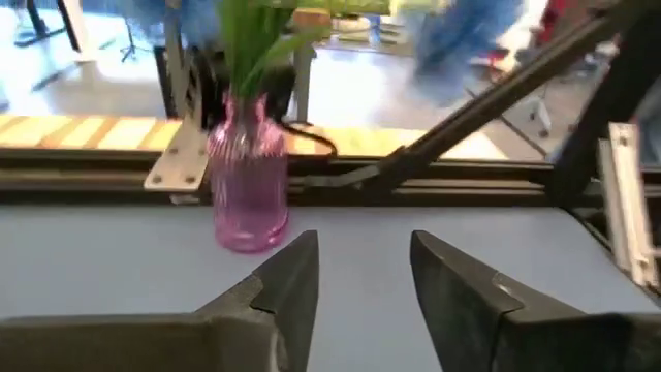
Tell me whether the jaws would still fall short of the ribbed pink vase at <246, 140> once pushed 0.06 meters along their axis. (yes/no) yes
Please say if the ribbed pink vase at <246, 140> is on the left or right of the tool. left
